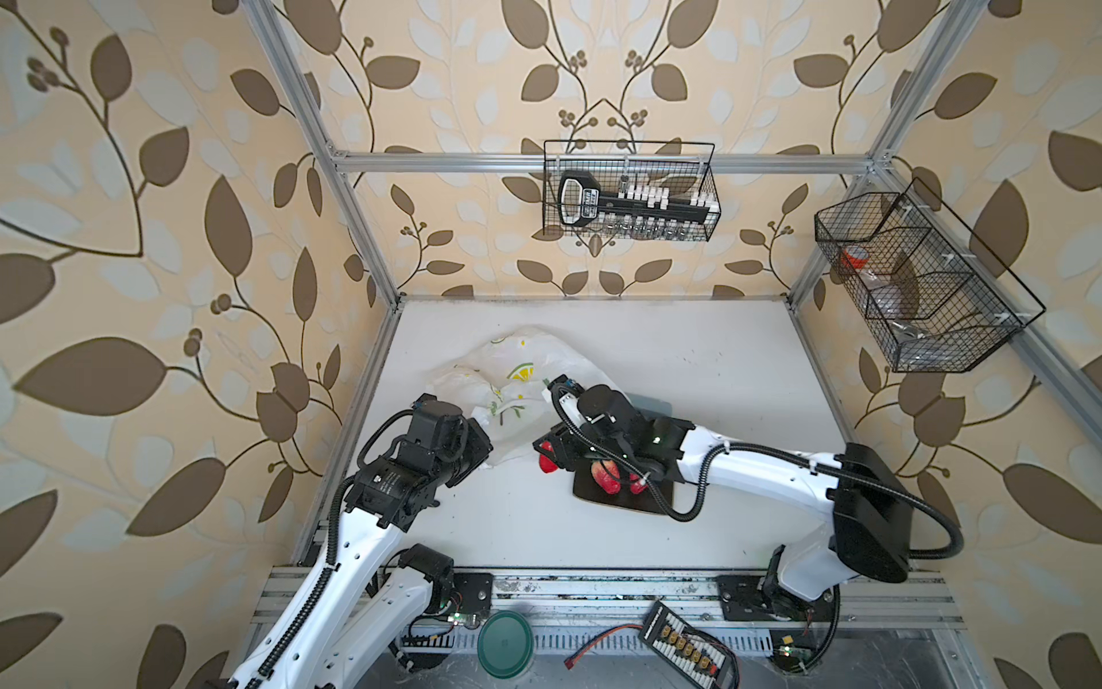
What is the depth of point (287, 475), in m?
0.832
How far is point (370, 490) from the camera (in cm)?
49.6
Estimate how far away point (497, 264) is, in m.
1.171
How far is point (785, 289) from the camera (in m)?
1.239
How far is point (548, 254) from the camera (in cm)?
114.2
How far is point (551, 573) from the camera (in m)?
0.786
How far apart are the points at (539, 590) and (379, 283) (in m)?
0.894
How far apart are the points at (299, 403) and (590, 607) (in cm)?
69.1
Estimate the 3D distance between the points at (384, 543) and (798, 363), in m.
1.023
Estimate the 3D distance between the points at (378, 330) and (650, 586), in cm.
95.7
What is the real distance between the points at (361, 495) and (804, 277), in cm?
119.1
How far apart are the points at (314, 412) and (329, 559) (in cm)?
55.4
